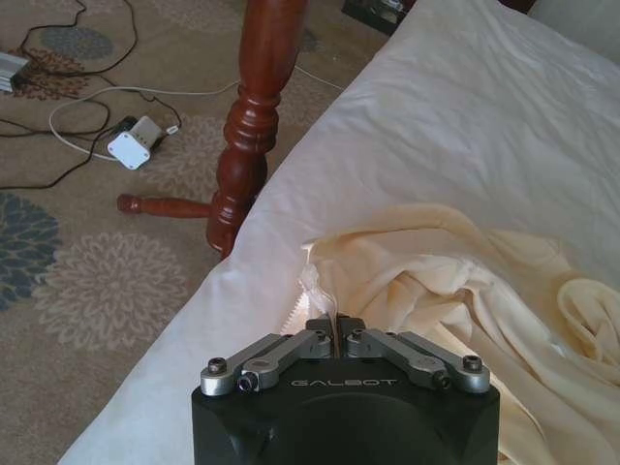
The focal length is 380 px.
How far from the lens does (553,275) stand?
0.433m

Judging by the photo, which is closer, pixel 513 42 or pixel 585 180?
pixel 585 180

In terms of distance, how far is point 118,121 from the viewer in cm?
129.0

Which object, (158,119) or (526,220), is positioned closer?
(526,220)

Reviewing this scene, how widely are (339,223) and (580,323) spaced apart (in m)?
0.289

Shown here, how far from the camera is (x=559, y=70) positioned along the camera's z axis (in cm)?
106.5

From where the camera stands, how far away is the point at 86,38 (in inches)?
59.75

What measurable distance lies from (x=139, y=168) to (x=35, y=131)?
0.323 meters

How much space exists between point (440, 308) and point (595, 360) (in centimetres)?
19.1

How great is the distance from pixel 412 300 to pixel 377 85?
47.1cm

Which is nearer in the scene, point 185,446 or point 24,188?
point 185,446

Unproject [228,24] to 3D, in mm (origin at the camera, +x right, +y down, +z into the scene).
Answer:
(-438, -1109, 1975)

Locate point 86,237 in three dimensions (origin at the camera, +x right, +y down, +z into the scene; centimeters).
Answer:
(-59.4, 0.1, 99.8)

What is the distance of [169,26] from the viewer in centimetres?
177.5

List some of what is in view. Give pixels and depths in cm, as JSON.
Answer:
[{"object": "clothes", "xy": [436, 281], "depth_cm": 31.9}]

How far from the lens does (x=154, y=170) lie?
1.206 meters

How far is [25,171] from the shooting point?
1061mm

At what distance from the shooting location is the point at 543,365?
333 mm
